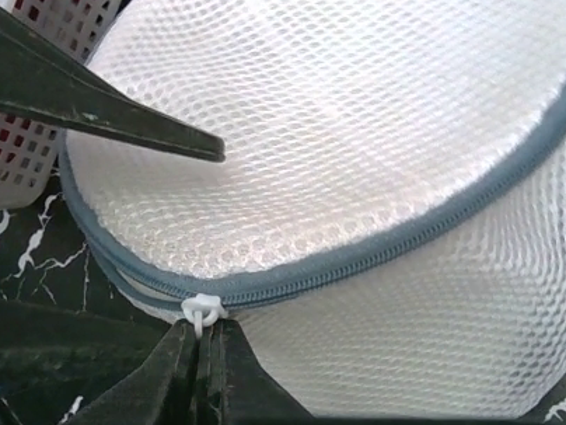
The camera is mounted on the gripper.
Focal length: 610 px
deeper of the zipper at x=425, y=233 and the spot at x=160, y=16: The spot at x=160, y=16.
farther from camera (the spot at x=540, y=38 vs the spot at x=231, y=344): The spot at x=540, y=38.
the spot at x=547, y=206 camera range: 14.9 cm.
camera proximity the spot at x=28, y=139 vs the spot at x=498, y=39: The spot at x=498, y=39.
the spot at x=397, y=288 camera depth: 14.8 cm.
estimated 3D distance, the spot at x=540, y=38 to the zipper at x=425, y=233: 5.6 cm.
